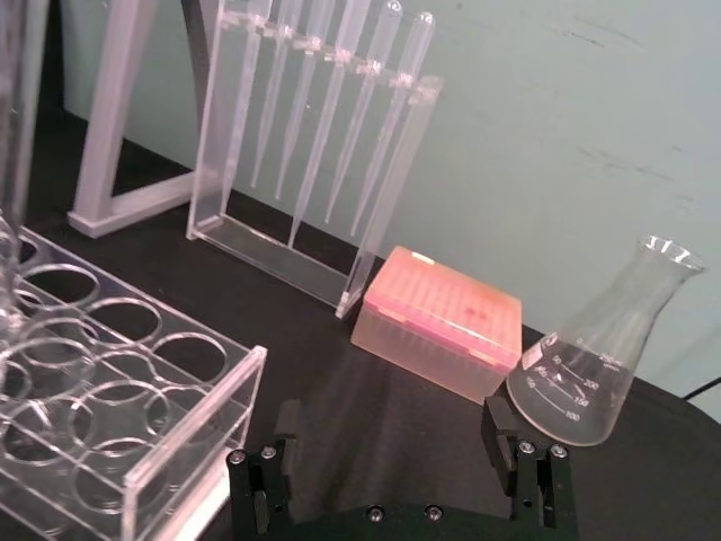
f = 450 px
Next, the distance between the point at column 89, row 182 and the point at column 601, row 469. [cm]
43.2
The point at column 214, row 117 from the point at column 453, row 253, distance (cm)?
51.7
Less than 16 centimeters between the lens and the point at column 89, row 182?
no
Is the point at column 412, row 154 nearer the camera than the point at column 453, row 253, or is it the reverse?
point at column 412, row 154
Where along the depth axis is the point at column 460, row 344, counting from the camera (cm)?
31.0
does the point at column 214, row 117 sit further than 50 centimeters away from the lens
no
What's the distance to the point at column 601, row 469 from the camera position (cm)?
31.2
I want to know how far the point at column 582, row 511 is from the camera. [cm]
28.1
